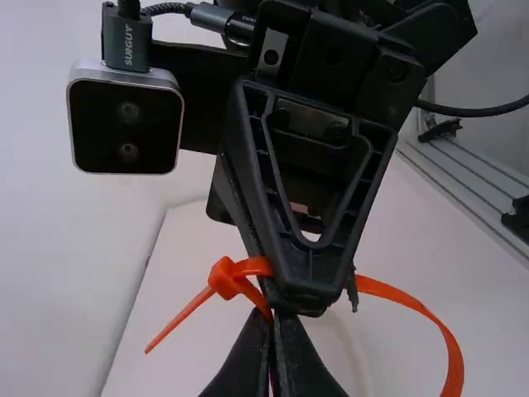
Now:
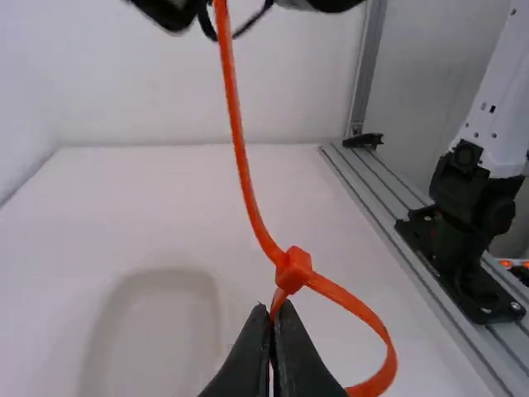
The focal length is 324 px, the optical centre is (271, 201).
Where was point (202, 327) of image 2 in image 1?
[339, 357]
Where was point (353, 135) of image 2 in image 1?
[427, 127]
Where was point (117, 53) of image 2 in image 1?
hidden
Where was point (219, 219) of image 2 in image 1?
hidden
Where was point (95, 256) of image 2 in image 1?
[229, 305]
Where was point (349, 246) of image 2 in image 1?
[455, 250]
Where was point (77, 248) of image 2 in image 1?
[212, 300]
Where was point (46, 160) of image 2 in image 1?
[162, 225]
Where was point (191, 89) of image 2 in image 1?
hidden
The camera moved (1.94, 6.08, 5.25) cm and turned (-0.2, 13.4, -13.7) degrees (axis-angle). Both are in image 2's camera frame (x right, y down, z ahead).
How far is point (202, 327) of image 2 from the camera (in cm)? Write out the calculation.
In image 1: (339, 357)
Lens distortion: small
Corrected for the turn = (339, 357) rotated by (0.2, -13.4, 13.7) degrees = (225, 357)
Disparity in y = 357 - 327 = 30 px
Pixels from centre = 357 - 201 = 156 px
Depth = (focal length * move down - pixels from centre * move ahead) / disparity = (324 * 6.08 - 156 * 5.25) / 30 = (1969.92 - 819) / 30 = 1150.92 / 30 = 38.4 cm
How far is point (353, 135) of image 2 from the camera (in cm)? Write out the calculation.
In image 1: (427, 127)
Lens distortion: small
Corrected for the turn = (427, 127) rotated by (0.2, -13.4, 13.7) degrees = (354, 159)
Disparity in y = 159 - 135 = 24 px
Pixels from centre = 159 - 201 = -42 px
Depth = (focal length * move down - pixels from centre * move ahead) / disparity = (324 * 6.08 - (-42) * 5.25) / 24 = (1969.92 - (-220.5)) / 24 = 2190.42 / 24 = 91.3 cm
